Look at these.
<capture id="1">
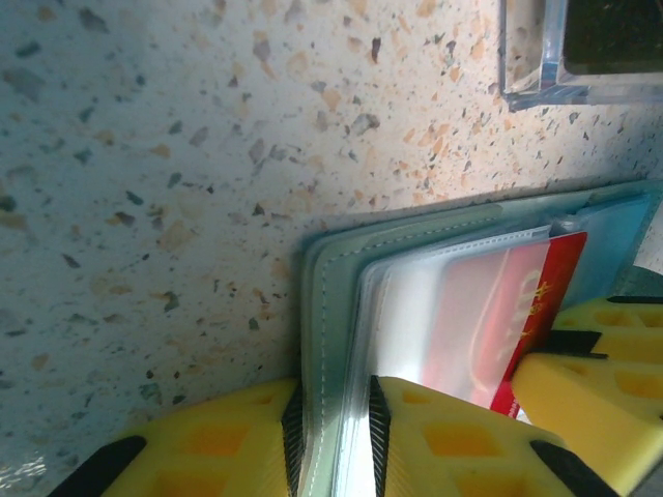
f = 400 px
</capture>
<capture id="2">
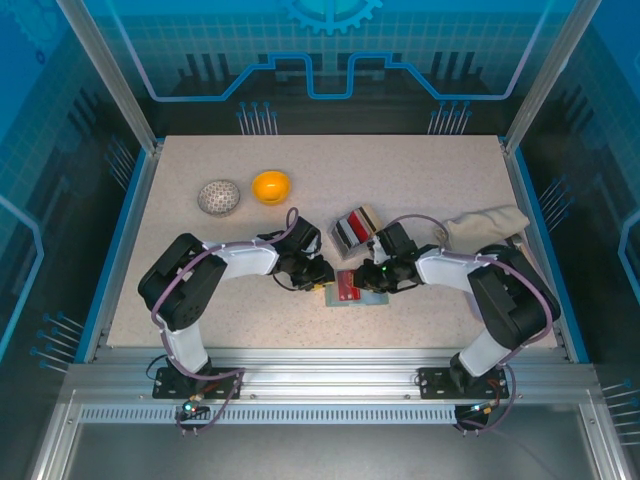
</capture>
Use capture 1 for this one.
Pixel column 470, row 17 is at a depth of seven centimetres.
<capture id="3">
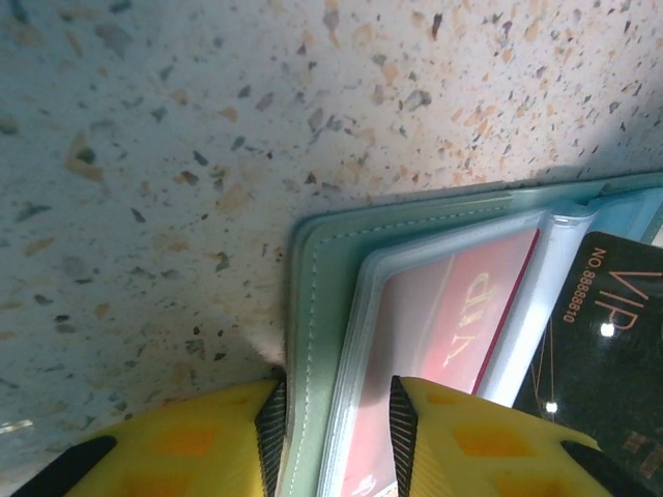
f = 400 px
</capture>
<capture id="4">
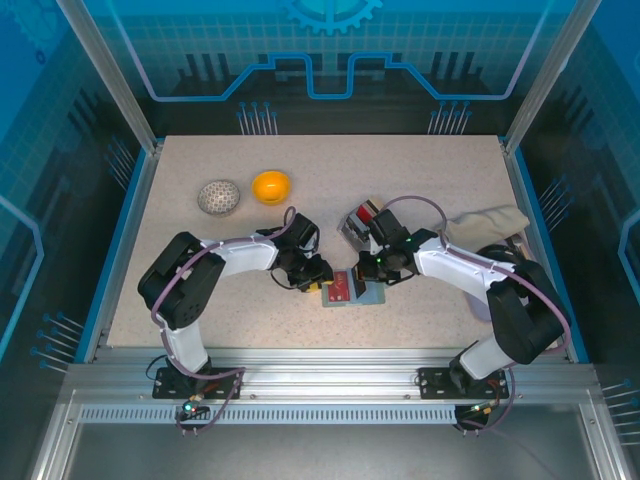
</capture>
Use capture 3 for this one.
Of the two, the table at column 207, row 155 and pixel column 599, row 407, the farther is pixel column 599, row 407.
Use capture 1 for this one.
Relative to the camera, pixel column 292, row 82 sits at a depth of six centimetres.
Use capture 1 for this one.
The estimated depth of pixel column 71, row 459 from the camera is seven centimetres.
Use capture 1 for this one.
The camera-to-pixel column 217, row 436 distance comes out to seven centimetres.
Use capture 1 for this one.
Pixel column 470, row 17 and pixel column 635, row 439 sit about ten centimetres from each other.
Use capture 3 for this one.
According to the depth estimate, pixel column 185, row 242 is six centimetres from the camera.
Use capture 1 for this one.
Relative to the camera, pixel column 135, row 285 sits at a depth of six centimetres.
